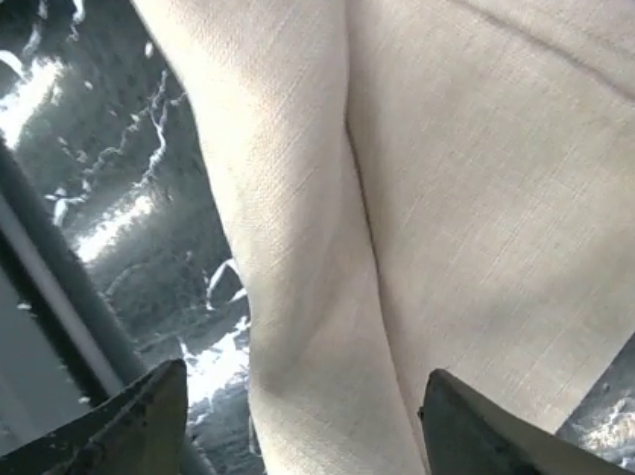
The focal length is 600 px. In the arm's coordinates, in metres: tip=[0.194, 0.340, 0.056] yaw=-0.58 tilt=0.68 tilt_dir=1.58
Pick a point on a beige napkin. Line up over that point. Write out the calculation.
Beige napkin: pixel (467, 144)
Going straight down, the gripper lands at: (317, 362)
Error right in the picture ~ 0.030 m
Error up in the picture ~ 0.056 m
Picture right, in the arm's axes = (cos(yaw), sin(yaw)) = (cos(-0.58), sin(-0.58)) = (0.836, -0.548)
Picture up, in the arm's axes = (-sin(yaw), cos(yaw)) = (0.548, 0.836)
Move = error right * picture right + error up * picture up = 0.030 * (0.836, -0.548) + 0.056 * (0.548, 0.836) = (0.056, 0.030) m
New position = tip + move = (0.194, 0.340) + (0.056, 0.030) = (0.250, 0.370) m
Length of the move = sqrt(0.056**2 + 0.030**2) = 0.064 m
Lined up already (within 0.02 m)? 0.064 >= 0.02, so no
